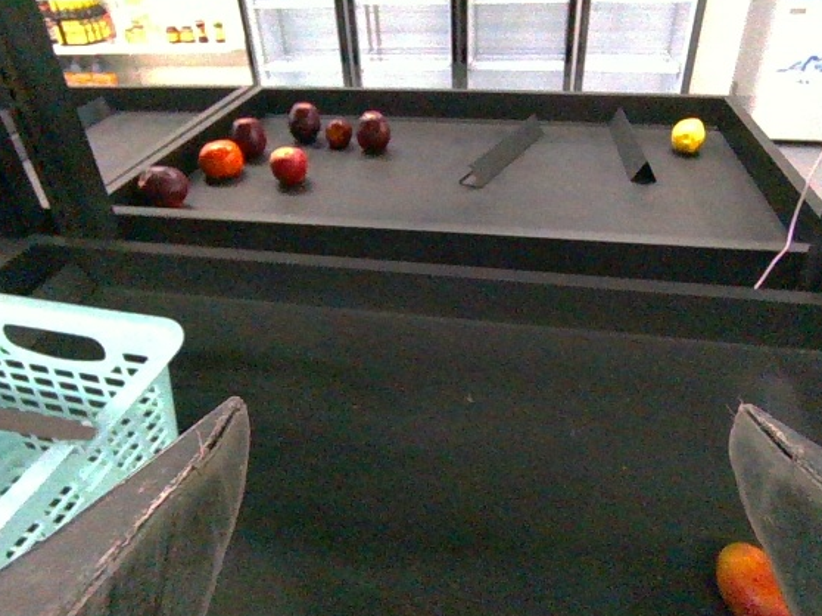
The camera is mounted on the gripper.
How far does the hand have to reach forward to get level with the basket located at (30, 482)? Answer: around 18.6 cm
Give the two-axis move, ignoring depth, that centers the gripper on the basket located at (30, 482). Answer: left: 27.4 cm, then down: 22.5 cm
